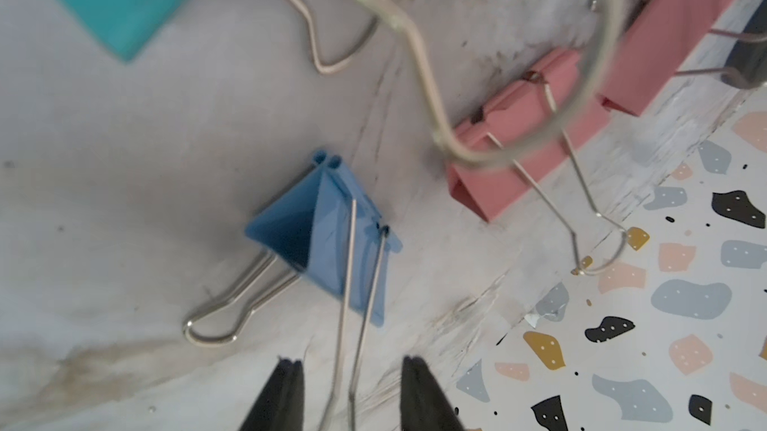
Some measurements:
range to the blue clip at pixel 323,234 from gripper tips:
37 mm
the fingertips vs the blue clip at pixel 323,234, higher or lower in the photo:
lower
